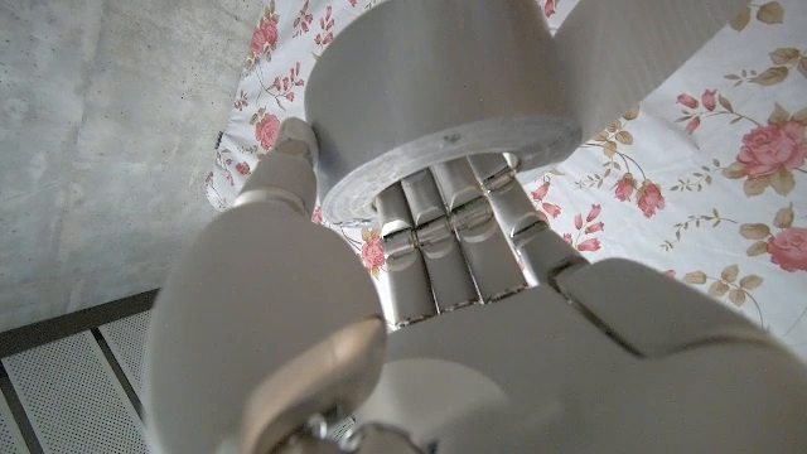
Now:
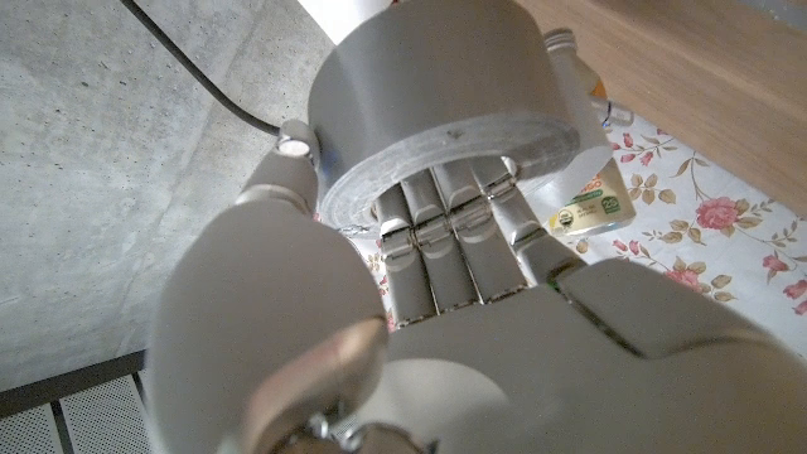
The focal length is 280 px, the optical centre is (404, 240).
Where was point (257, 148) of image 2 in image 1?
[195, 41]
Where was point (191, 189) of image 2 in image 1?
[110, 95]
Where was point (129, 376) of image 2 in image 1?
[87, 333]
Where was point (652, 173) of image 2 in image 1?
out of view
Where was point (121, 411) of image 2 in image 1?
[81, 370]
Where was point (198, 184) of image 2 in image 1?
[119, 88]
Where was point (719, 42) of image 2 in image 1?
out of view
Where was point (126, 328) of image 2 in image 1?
[71, 279]
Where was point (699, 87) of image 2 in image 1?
out of view
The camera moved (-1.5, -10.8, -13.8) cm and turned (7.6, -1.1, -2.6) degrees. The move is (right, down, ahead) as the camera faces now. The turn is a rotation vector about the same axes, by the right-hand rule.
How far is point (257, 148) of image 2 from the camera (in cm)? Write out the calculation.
In image 1: (195, 41)
Lens distortion: small, but non-square pixels can throw off triangulation
Depth by eye ≈ 88.8 cm
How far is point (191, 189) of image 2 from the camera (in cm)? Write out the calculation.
In image 1: (110, 95)
Lens distortion: small, but non-square pixels can throw off triangulation
Depth by eye ≈ 82.4 cm
